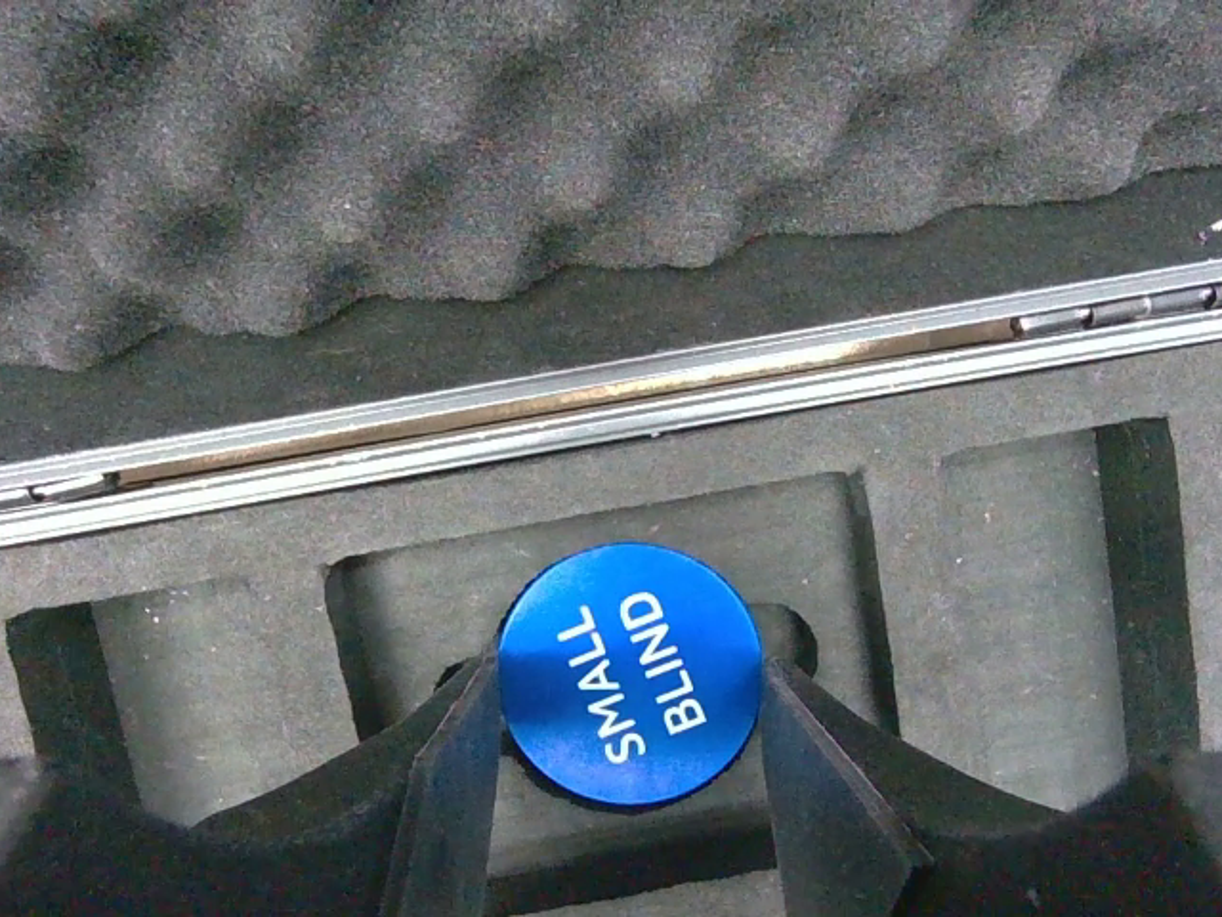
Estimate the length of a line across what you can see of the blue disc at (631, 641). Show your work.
Actual span ≈ 4.6 cm
Edge pixels: (631, 543), (631, 805)
Span in pixels = 805 − 543 = 262 px
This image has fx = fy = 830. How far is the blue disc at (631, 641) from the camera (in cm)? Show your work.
Depth = focal length × actual span ÷ span in pixels = 830 × 4.6 ÷ 262 = 14.6 cm
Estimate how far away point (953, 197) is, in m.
0.135
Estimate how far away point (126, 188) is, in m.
0.113
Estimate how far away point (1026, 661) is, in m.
0.166
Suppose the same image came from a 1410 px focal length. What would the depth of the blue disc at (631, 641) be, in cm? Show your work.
Depth = focal length × actual span ÷ span in pixels = 1410 × 4.6 ÷ 262 = 24.8 cm
